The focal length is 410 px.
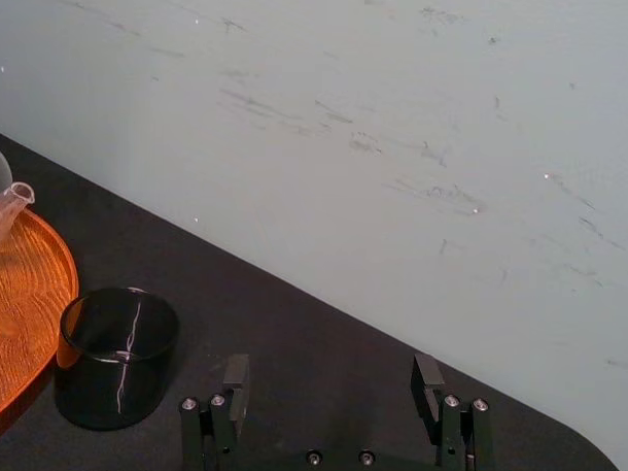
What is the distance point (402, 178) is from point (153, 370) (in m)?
0.260

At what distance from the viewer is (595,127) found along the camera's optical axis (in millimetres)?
316

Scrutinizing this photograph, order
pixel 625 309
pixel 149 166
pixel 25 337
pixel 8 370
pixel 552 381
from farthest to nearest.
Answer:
pixel 149 166 > pixel 552 381 > pixel 625 309 > pixel 25 337 > pixel 8 370

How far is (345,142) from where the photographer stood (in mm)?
382

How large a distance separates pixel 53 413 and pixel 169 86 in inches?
12.59

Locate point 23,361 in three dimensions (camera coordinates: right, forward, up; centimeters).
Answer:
(-18.2, 25.2, -7.9)

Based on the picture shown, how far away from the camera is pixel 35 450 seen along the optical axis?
0.214 metres

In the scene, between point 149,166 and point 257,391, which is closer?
point 257,391

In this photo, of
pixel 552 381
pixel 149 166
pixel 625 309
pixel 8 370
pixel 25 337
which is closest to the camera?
pixel 8 370

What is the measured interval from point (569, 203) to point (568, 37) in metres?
0.129

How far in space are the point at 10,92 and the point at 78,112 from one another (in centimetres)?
10.4

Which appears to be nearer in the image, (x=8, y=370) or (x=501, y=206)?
(x=8, y=370)

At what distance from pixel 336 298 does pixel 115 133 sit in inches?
12.21

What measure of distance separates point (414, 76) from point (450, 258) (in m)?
0.167

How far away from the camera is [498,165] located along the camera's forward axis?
1.136ft

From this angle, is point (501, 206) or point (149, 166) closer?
point (501, 206)

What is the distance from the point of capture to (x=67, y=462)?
0.704 ft

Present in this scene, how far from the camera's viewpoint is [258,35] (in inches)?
14.88

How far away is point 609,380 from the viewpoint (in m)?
0.371

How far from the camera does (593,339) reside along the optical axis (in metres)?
0.365

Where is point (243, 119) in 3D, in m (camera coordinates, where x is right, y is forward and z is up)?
(-0.070, 0.407, 0.116)

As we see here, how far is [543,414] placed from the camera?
15.49 inches

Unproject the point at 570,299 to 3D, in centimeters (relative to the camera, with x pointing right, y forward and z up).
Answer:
(23.3, 36.1, -5.8)
